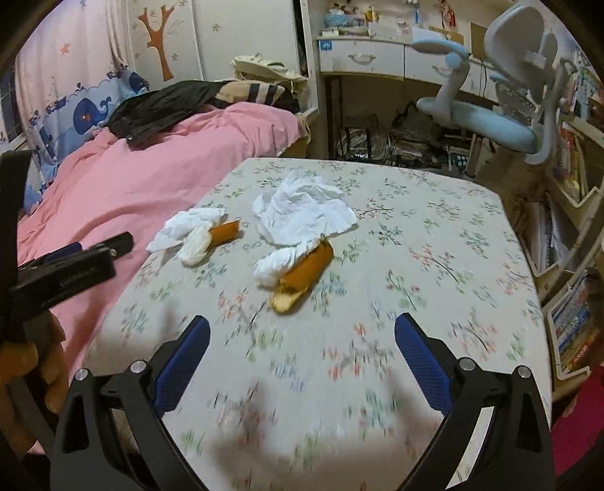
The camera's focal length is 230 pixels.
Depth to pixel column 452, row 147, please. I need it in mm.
approximately 1114 mm
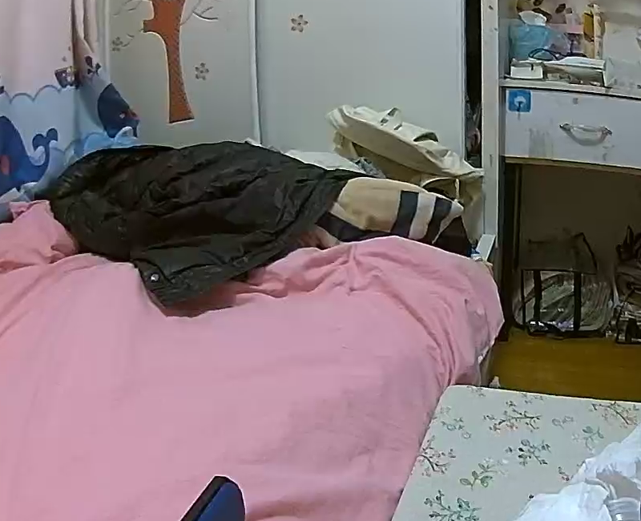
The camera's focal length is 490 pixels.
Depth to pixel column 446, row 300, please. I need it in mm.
approximately 667 mm
